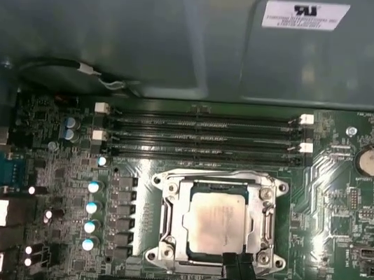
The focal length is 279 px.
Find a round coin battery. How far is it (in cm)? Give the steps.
Location: (371, 161)
Edge pixels: (371, 148), (371, 177)
Span in the image = 177 - 148 = 29 px
Physical span ≈ 2.1 cm
Depth = focal length · physical span / span in the image = 279 · 2.1 / 29 = 20.2 cm
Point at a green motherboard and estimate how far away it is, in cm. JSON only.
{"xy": [340, 197], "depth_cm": 20.9}
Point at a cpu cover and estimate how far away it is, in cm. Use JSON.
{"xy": [174, 218], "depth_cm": 20.1}
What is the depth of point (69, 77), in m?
0.185
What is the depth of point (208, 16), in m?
0.111
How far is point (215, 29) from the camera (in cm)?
12.0
